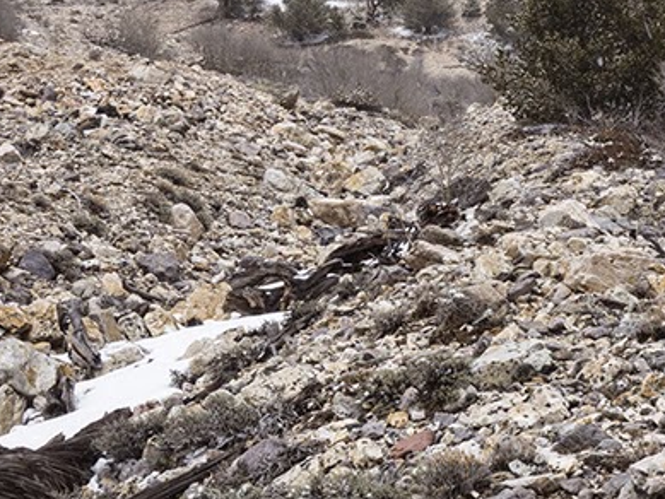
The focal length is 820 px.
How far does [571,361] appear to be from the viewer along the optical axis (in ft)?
15.9

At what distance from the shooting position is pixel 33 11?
96.2ft

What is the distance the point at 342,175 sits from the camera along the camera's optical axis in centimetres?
1496

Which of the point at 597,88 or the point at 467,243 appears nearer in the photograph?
the point at 467,243

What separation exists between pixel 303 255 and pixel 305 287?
2.55 m

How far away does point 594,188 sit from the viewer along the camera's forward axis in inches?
375

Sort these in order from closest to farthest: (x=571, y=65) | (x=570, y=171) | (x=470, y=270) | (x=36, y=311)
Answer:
(x=470, y=270) < (x=36, y=311) < (x=570, y=171) < (x=571, y=65)

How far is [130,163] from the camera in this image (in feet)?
41.1

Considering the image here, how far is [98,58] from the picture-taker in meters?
18.9

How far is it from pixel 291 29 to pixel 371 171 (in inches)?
793

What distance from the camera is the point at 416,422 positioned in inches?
183

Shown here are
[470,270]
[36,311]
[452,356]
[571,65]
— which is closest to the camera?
[452,356]

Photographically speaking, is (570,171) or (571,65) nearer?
(570,171)

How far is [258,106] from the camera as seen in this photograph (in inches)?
694

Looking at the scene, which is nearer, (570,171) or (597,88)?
(570,171)

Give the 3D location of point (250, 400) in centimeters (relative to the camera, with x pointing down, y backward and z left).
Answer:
(104, -563, 54)

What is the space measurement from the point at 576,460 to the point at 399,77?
66.9 feet

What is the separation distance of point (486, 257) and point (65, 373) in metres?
3.73

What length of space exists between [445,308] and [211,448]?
201 cm

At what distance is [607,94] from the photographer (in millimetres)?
13760

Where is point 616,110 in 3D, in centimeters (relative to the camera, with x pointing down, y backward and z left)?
(-237, -1378, -487)

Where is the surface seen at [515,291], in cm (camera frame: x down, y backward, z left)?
(32, -616, -141)

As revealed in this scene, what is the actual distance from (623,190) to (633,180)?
585 millimetres
